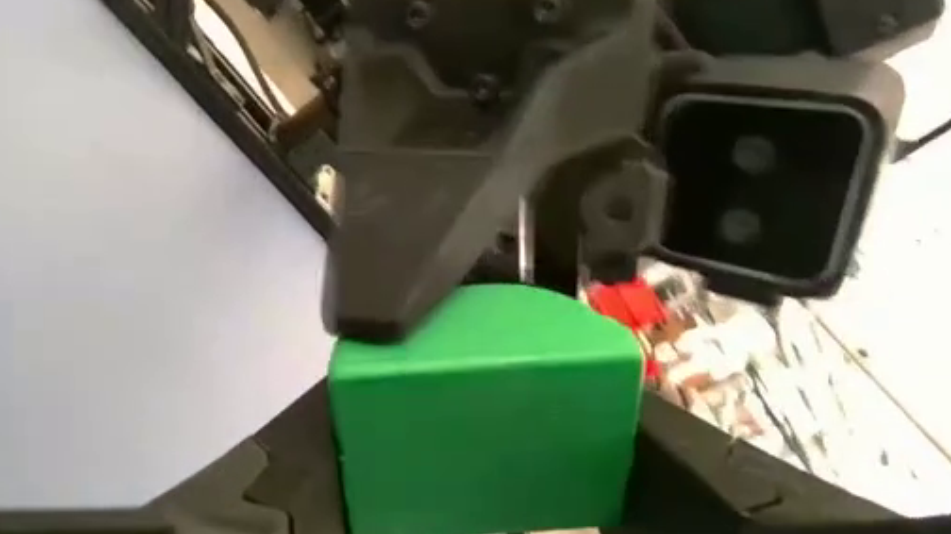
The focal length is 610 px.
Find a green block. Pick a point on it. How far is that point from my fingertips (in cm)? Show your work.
Where the fingertips would meet: at (466, 382), depth ≈ 10.9 cm
Green block: at (487, 410), depth ≈ 7.5 cm
Ahead = object depth - fingertip depth = 7.5 - 10.9 = -3.4 cm
Right of the fingertips ≈ -0.1 cm
Down from the fingertips ≈ -0.2 cm
Straight-line distance = √(ahead² + right² + down²) = √((-3.4)² + (-0.1)² + (-0.2)²) = 3.4 cm
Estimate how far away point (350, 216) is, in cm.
8.4
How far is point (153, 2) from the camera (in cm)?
45.0
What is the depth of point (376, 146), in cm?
9.5
